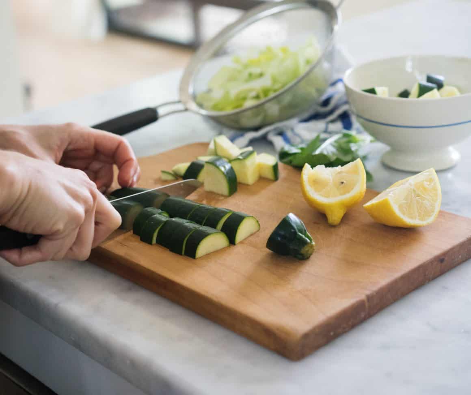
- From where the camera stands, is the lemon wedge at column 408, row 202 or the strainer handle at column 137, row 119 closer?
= lemon wedge
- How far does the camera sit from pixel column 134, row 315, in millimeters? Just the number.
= 931
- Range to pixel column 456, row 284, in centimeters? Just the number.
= 95.9
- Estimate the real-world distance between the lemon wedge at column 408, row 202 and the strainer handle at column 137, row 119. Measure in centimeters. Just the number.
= 41.8
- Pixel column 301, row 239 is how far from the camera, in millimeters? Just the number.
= 958
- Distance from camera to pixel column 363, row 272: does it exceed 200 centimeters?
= No
